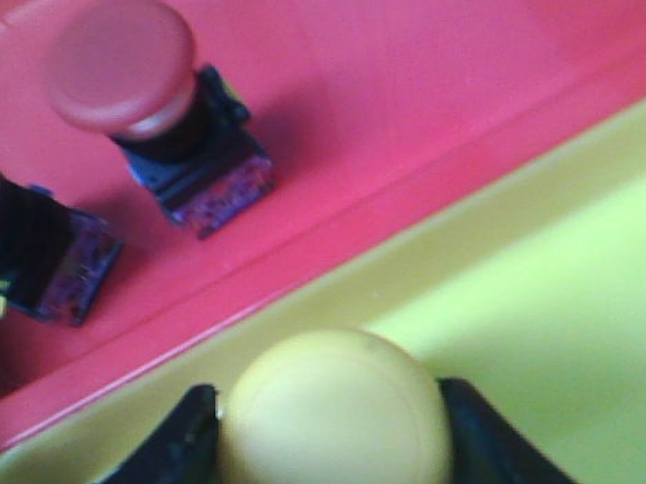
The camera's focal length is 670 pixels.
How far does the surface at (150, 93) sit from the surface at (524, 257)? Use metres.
0.123
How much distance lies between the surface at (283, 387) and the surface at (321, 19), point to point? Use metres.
0.186
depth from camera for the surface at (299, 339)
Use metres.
0.115
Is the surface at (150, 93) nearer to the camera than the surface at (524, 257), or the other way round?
surface at (150, 93)
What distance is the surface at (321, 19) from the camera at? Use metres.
0.261
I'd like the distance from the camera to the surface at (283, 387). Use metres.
0.110
